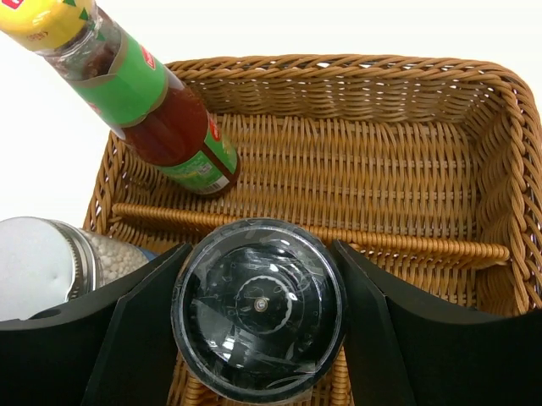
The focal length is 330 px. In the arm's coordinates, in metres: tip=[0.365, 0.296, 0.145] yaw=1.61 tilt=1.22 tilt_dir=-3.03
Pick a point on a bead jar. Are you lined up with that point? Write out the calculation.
Bead jar: at (52, 266)
Where the gripper would land if it went straight down: (261, 248)
Offset right in the image: about -0.072 m
Offset up in the image: about -0.011 m
Image right, in the arm's axes = (cos(yaw), sin(yaw)) = (cos(1.61), sin(1.61)) = (-0.039, 0.999)
Image up, in the arm's axes = (-sin(yaw), cos(yaw)) = (-0.999, -0.039)
Move = offset right * image right + offset up * image up = -0.072 * (-0.039, 0.999) + (-0.011) * (-0.999, -0.039) = (0.014, -0.071) m
Target = tip + move = (0.365, 0.296) + (0.014, -0.071) = (0.379, 0.225) m
Distance to move = sqrt(0.014^2 + (-0.071)^2) = 0.072 m
Lined up (within 0.02 m)? 0.072 >= 0.02, so no
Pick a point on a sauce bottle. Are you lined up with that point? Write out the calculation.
Sauce bottle: at (152, 106)
Where the gripper would land if it went straight down: (261, 248)
Offset right in the image: about -0.049 m
Offset up in the image: about 0.068 m
Image right, in the arm's axes = (cos(yaw), sin(yaw)) = (cos(1.61), sin(1.61)) = (-0.039, 0.999)
Image up, in the arm's axes = (-sin(yaw), cos(yaw)) = (-0.999, -0.039)
Move = offset right * image right + offset up * image up = -0.049 * (-0.039, 0.999) + 0.068 * (-0.999, -0.039) = (-0.066, -0.052) m
Target = tip + move = (0.365, 0.296) + (-0.066, -0.052) = (0.299, 0.244) m
Distance to move = sqrt((-0.066)^2 + (-0.052)^2) = 0.084 m
Lined up (within 0.02 m)? 0.084 >= 0.02, so no
